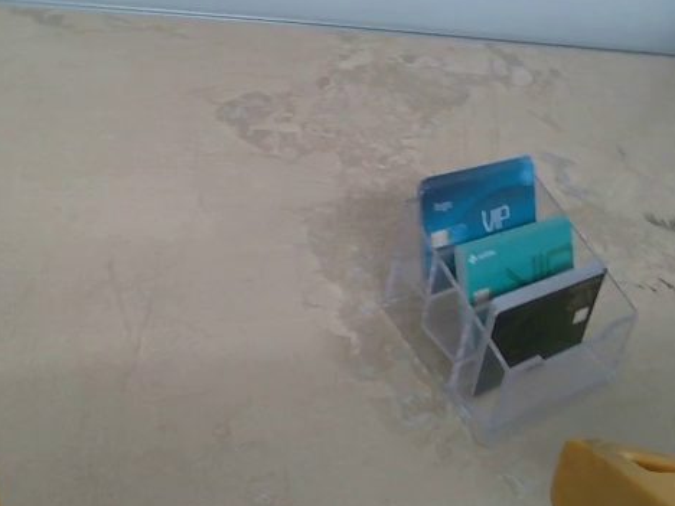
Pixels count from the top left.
Q: Assuming the blue card located at [481, 212] stays put, should the black card located at [547, 317] be carried down or up in the picture to reach it?
A: up
Q: Which way must the black card located at [547, 317] move to be centred horizontally in the photo, right or left?
A: left
Q: Would reaching the teal card located at [515, 263] require the gripper fingertips to move farther than 15 inches in a straight line?
A: no
